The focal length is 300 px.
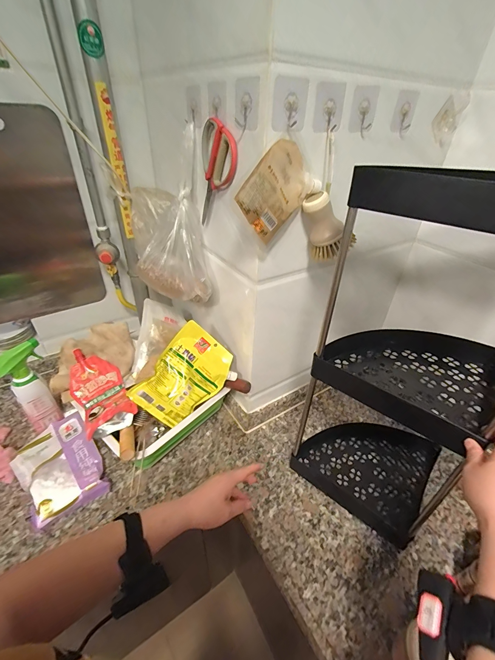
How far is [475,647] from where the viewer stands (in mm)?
230

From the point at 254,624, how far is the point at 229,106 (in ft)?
4.99

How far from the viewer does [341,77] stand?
42.3cm

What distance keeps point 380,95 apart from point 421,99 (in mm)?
110

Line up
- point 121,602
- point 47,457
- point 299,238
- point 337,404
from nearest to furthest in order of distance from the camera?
point 121,602, point 299,238, point 47,457, point 337,404

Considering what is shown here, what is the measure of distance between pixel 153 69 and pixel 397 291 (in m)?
0.80

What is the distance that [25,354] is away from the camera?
2.122 feet

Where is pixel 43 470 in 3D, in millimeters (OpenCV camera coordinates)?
(-444, 305, 646)

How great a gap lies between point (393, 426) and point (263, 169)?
70.5cm

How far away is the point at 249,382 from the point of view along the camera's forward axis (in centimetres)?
67.9

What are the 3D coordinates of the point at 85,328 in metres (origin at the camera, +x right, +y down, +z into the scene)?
(-0.503, -0.005, 0.926)

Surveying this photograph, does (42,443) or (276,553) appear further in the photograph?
(42,443)

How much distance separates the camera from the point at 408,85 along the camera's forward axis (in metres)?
0.50

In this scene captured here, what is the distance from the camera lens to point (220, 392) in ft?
2.27

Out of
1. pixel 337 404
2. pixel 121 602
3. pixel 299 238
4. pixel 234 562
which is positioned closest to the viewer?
pixel 121 602

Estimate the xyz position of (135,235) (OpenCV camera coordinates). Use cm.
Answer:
(-27.6, -23.3, 73.1)

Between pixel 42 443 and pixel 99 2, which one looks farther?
pixel 42 443

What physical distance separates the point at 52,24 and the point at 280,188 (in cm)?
50.4

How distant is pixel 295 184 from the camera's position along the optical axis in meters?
0.46

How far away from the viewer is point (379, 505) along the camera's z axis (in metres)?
0.62

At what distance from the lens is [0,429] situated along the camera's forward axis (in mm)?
743

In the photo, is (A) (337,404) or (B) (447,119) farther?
(A) (337,404)

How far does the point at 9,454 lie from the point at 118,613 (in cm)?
48.1
